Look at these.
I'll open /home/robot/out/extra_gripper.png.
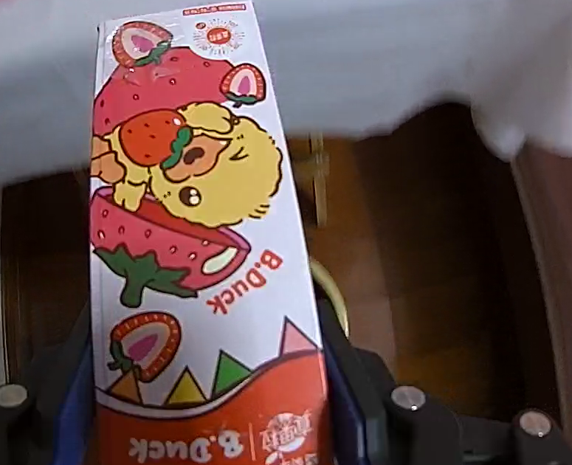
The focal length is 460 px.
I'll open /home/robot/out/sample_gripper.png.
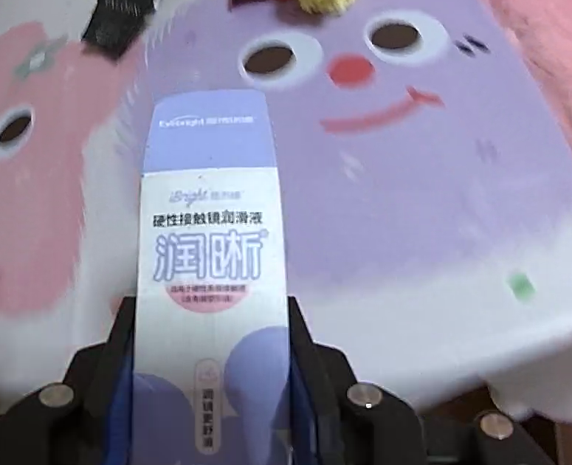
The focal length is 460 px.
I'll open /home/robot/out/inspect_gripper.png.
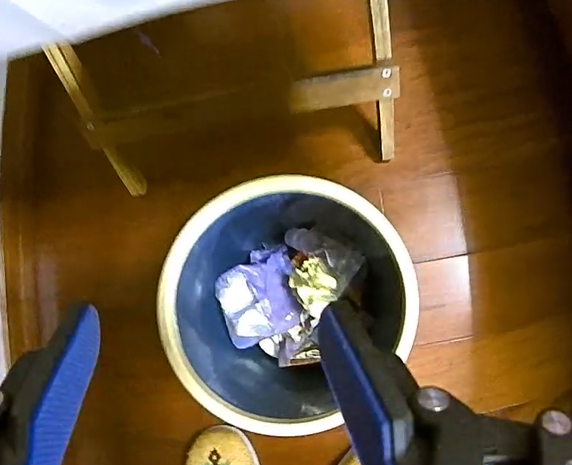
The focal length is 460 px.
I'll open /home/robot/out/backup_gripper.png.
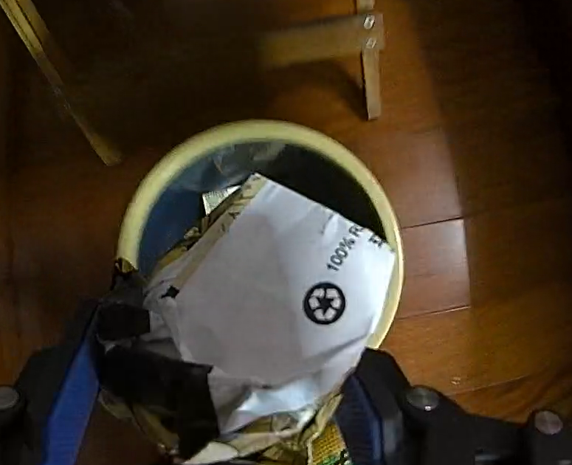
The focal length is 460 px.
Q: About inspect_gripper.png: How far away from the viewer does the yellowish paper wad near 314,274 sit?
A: ~54.4 cm
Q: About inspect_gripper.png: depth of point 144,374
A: ~66.6 cm
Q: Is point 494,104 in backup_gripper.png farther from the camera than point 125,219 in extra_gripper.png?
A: yes
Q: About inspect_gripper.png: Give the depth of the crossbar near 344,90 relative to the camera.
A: ~51.7 cm
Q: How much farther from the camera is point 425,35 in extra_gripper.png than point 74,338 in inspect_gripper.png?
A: 13.5 cm
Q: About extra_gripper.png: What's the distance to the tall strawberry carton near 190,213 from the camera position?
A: ~10.3 cm
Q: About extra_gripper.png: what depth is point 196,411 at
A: ~8.7 cm
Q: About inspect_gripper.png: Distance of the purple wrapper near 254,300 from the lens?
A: ~53.4 cm
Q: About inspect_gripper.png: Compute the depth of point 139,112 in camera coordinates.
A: ~53.4 cm
